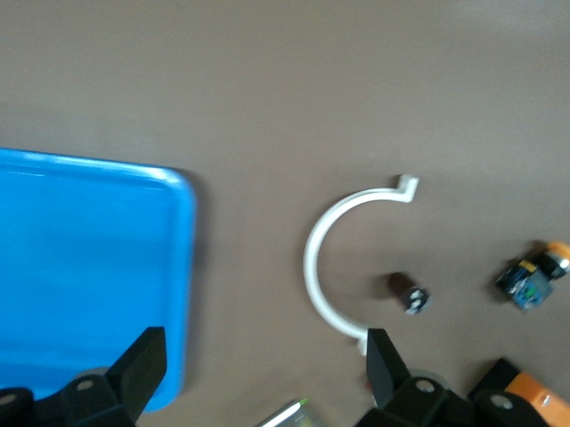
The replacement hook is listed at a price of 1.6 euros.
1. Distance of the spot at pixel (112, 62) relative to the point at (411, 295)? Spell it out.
thirty-seven centimetres
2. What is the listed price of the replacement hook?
1.6 euros
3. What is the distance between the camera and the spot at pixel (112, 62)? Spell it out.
thirty-four centimetres
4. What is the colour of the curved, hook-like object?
White
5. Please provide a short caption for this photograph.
Tray and small objects on a plain surface
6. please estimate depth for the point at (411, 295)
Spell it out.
thirty-four centimetres
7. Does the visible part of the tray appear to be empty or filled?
Empty
